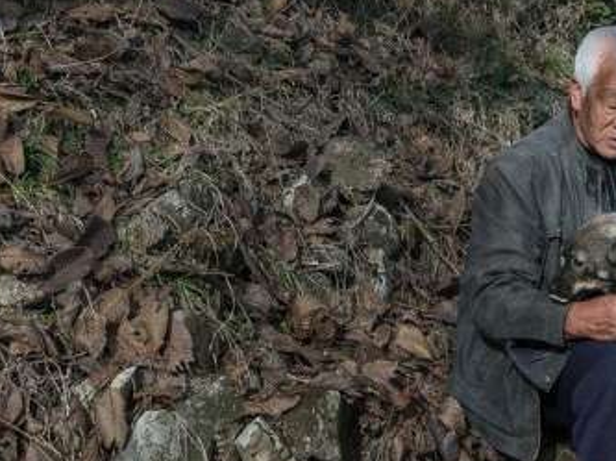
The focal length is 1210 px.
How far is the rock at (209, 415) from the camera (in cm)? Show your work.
Endpoints: (234, 383), (189, 428)
True size ≈ 22.5 cm
Size in pixels = √((234 − 189)² + (428 − 383)²) = 64 px
Distance = focal length × true size / size in pixels = 1210 × 22.5 / 64 = 425.4 cm
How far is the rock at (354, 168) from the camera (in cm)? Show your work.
Endpoints: (324, 148), (382, 184)
True size ≈ 30.7 cm
Size in pixels = √((382 − 324)² + (184 − 148)²) = 68 px
Distance = focal length × true size / size in pixels = 1210 × 30.7 / 68 = 546.3 cm
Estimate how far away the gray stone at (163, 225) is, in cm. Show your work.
Endpoints: (122, 244), (190, 199)
True size ≈ 31.9 cm
Size in pixels = √((190 − 122)² + (244 − 199)²) = 82 px
Distance = focal length × true size / size in pixels = 1210 × 31.9 / 82 = 470.7 cm
